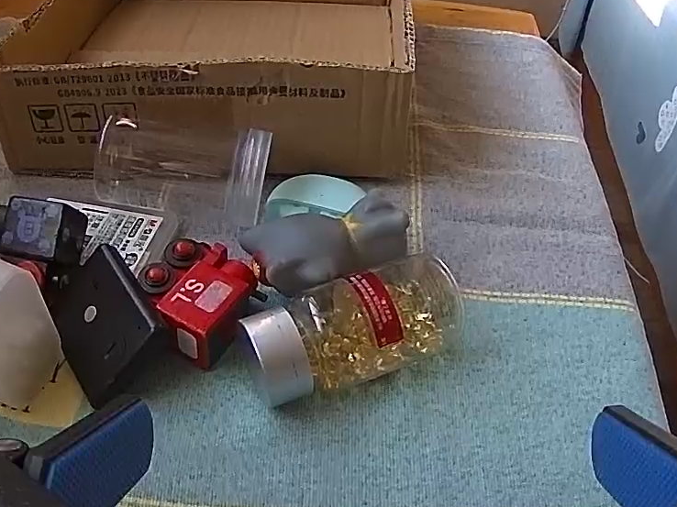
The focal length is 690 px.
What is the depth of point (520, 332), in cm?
33.2
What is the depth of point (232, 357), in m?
0.309
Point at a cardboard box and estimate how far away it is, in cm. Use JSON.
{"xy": [287, 35], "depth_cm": 51.4}
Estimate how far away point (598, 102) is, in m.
1.292
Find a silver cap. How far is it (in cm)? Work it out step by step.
Location: (271, 333)
Endpoints: (264, 311), (294, 399)
Size in pixels = √((294 − 264)² + (399 − 311)²) = 93 px
True size ≈ 3.7 cm
Depth = focal length × true size / size in pixels = 690 × 3.7 / 93 = 27.5 cm
